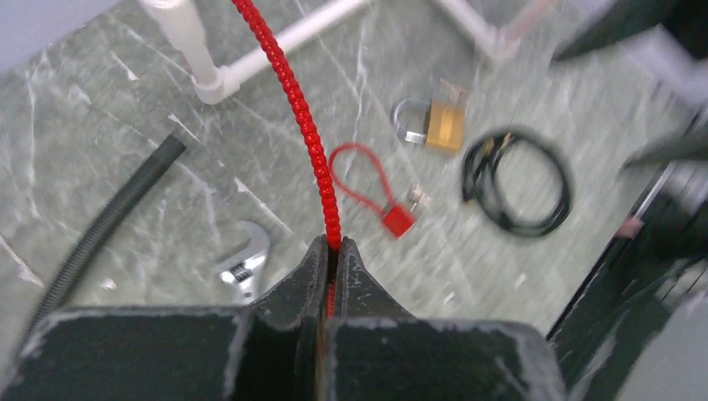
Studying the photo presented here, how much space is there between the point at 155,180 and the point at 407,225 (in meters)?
0.303

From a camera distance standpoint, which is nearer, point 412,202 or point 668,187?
point 412,202

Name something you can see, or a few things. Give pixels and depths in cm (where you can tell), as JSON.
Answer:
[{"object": "coiled black cable", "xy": [516, 182]}, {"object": "brass padlock", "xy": [442, 125], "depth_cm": 49.3}, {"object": "red cable lock", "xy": [398, 220]}]

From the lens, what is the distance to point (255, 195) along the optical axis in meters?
0.442

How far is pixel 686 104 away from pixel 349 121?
0.604 m

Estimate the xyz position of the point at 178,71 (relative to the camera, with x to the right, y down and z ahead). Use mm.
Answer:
(-223, -167, 456)

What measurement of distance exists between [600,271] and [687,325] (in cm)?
15.3

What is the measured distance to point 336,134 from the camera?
47.9cm

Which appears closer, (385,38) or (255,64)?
(255,64)

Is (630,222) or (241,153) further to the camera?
(630,222)

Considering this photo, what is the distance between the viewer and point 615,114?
57.9cm

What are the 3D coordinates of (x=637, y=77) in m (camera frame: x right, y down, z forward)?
(0.483, -0.213, 0.606)

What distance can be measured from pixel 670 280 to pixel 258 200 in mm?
599

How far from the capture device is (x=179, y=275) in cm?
40.8

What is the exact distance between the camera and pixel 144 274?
1.315 feet

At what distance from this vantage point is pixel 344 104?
1.609 ft

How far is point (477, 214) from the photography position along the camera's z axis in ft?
1.619

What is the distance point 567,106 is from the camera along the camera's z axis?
0.563 m
